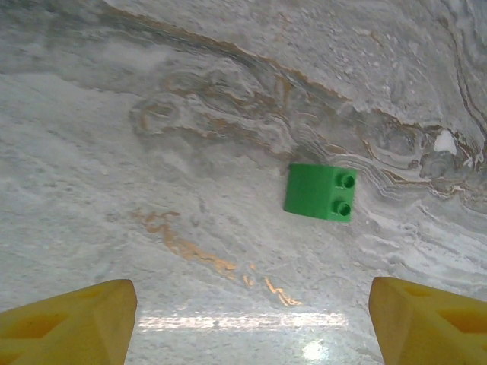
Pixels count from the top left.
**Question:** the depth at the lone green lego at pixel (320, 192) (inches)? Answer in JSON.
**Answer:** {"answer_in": 6.9}

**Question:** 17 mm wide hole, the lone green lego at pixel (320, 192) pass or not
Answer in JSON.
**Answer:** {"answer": false}

